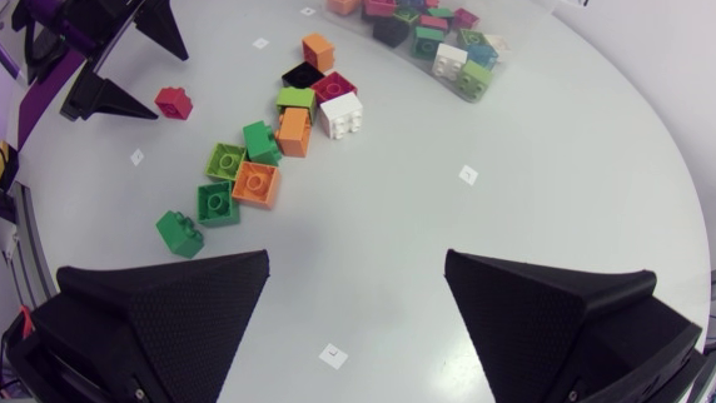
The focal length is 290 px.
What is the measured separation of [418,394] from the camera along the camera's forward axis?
18.9 centimetres

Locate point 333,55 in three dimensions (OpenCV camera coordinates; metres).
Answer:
(-0.028, -0.164, 0.290)

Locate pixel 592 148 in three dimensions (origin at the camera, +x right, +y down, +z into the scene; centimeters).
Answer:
(30.4, -6.3, 27.1)

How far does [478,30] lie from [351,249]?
0.212 meters

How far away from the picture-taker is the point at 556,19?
36.7cm

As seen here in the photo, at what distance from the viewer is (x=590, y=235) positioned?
235mm

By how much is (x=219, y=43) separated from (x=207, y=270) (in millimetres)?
352

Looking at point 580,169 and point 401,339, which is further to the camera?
point 580,169

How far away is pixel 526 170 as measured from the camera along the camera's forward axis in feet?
0.835

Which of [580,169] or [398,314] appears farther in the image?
[580,169]

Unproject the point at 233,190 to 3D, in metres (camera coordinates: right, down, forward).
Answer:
(-0.099, -0.008, 0.212)

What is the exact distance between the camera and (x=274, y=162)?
23.1cm

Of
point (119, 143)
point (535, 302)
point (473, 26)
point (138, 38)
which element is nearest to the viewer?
point (535, 302)

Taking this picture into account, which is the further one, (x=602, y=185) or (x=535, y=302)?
(x=602, y=185)

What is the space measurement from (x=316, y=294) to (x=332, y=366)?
0.196 feet

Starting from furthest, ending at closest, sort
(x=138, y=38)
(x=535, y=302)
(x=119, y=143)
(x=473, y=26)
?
(x=138, y=38) → (x=119, y=143) → (x=473, y=26) → (x=535, y=302)

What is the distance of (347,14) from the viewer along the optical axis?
0.280 m

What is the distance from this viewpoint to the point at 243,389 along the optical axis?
184mm

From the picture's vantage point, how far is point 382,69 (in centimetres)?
28.6

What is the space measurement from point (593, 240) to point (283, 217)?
0.324m

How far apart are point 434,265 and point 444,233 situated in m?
0.029

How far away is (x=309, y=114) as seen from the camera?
9.55 inches

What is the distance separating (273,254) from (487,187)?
19.9 cm
